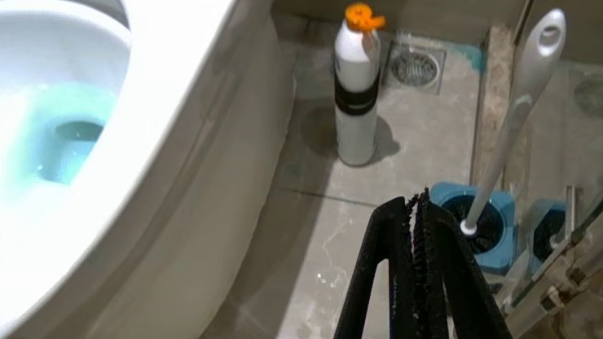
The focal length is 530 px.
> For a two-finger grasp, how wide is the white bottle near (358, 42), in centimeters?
5.7 cm
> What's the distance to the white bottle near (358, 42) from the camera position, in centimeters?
62.7 cm
